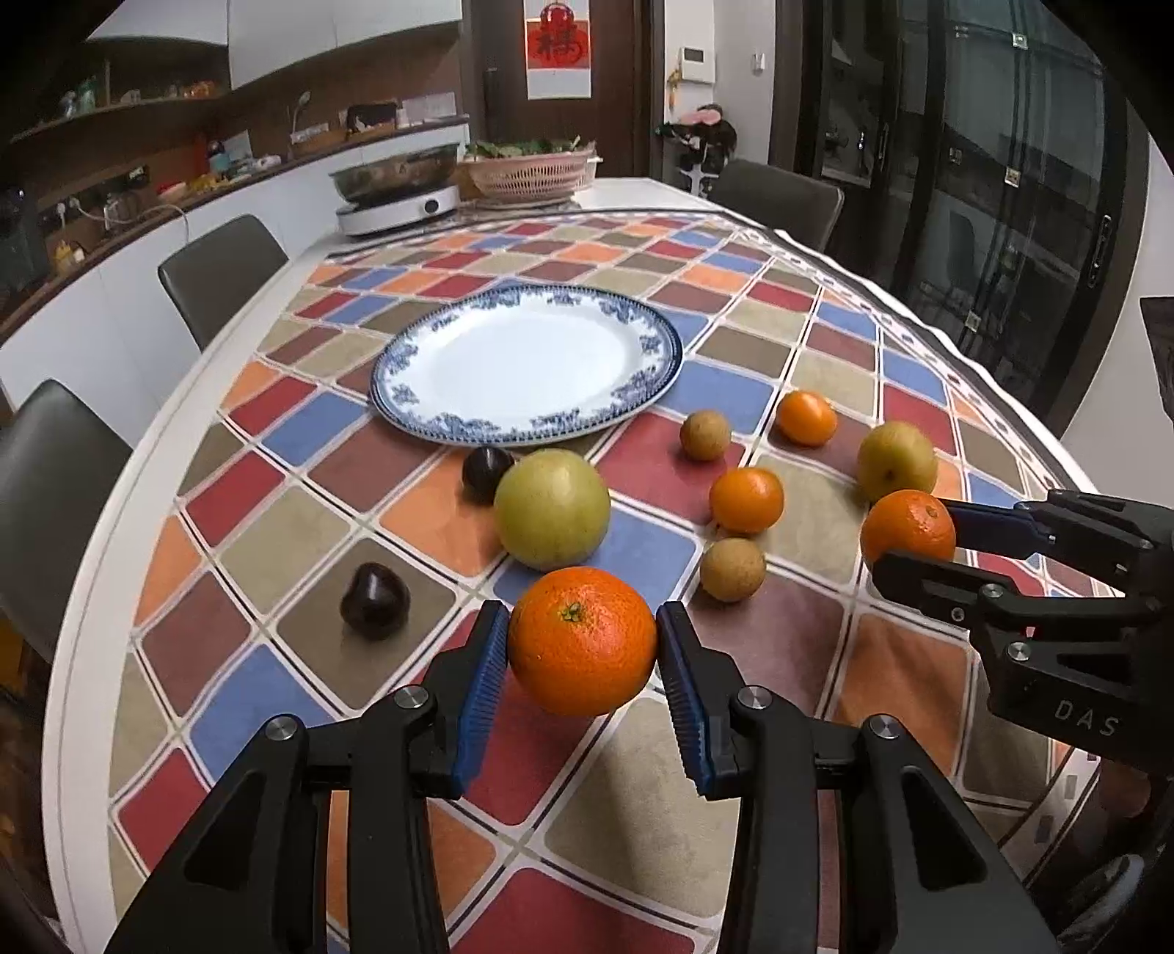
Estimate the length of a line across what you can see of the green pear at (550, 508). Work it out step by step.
Real span ≈ 4.8 cm
Edge pixels: (494, 522), (610, 495)
Span in pixels = √((610 - 494)² + (522 - 495)²) = 119 px
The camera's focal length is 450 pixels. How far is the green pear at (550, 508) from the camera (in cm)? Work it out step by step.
Depth = focal length × real span / span in pixels = 450 × 4.8 / 119 = 18.2 cm
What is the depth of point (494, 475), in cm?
20.9
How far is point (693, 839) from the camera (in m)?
0.116
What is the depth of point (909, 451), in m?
0.181
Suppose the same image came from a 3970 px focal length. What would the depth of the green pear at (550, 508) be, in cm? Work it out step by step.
Depth = focal length × real span / span in pixels = 3970 × 4.8 / 119 = 160.1 cm
